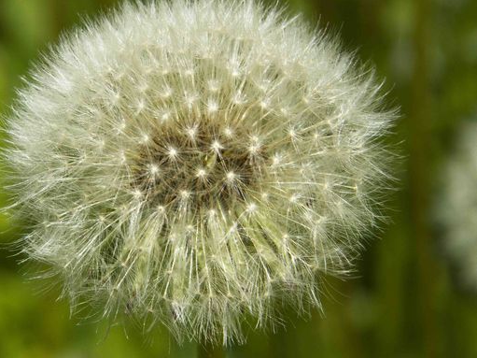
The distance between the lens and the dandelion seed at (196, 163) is 6 inches.
